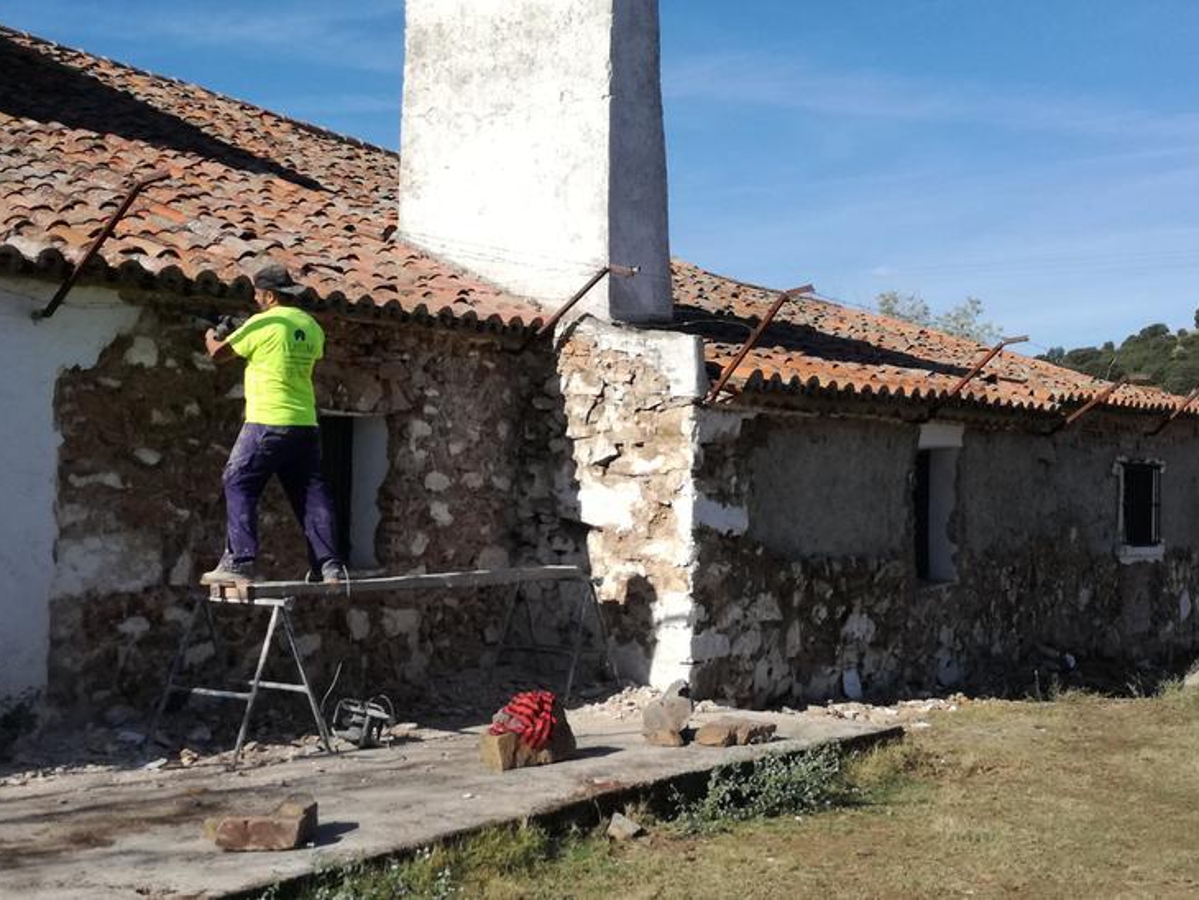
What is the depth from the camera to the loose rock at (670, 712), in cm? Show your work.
Opposite edges: (679, 679), (678, 746)
Real size across the line of sight ≈ 34.4 cm
Size in the image = √((679 − 678)² + (746 − 679)²) = 67 px
Focal length ≈ 1580 px
Depth = focal length × real size ÷ size in the image = 1580 × 34.4 ÷ 67 = 811.2 cm
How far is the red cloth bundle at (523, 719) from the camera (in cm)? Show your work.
Opposite edges: (491, 721), (558, 721)
Real size across the line of sight ≈ 32.5 cm
Size in the image = 558 − 491 = 67 px
Depth = focal length × real size ÷ size in the image = 1580 × 32.5 ÷ 67 = 766.4 cm
